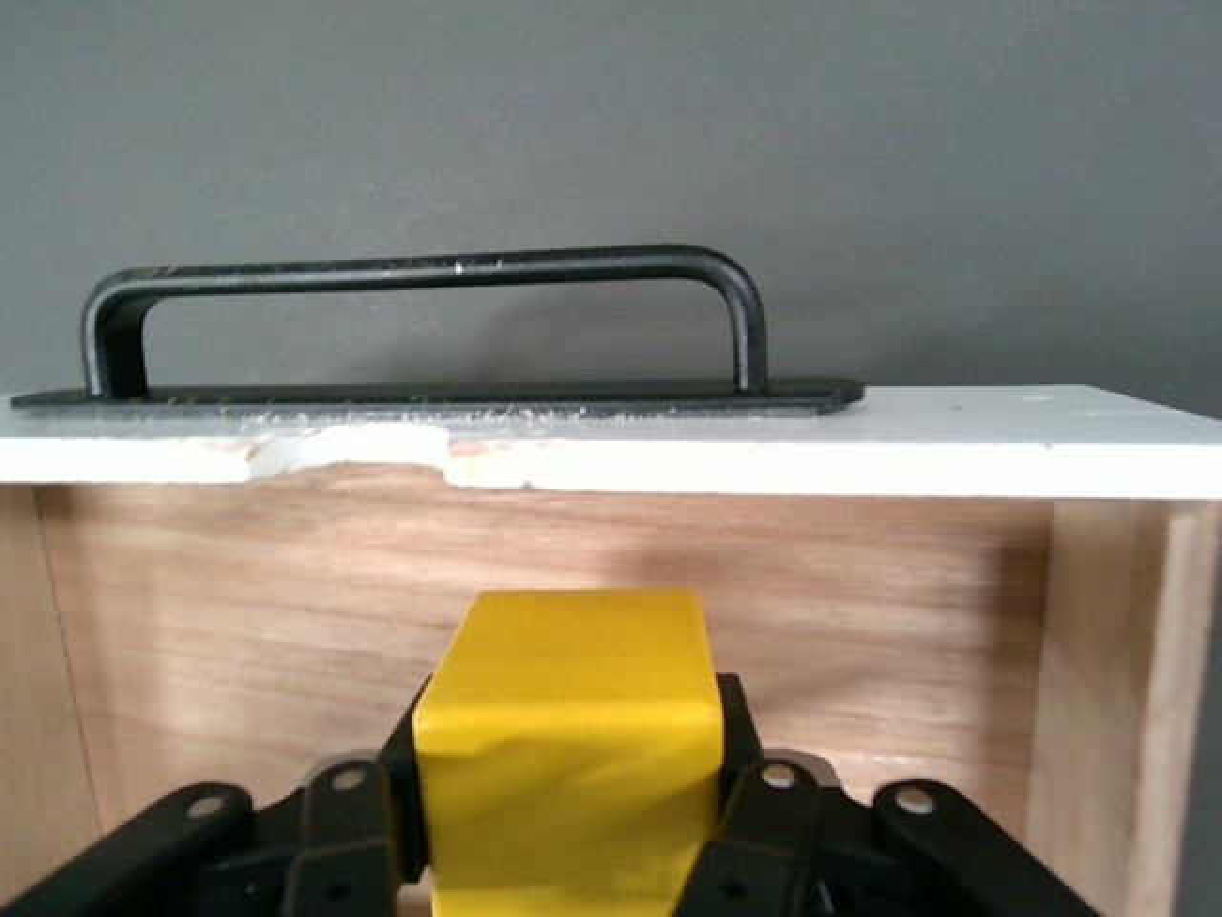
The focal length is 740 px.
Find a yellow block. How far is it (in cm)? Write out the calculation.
Position in the image: (566, 726)
Endpoints: (417, 753), (720, 753)
Apparent size = 720 − 417 = 303 px
True size ≈ 4.9 cm
Distance = focal length × true size / apparent size = 740 × 4.9 / 303 = 12.0 cm
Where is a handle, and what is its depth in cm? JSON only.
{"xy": [121, 300], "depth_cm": 17.3}
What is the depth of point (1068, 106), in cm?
26.2
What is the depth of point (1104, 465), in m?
0.114
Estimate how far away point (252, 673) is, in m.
0.230
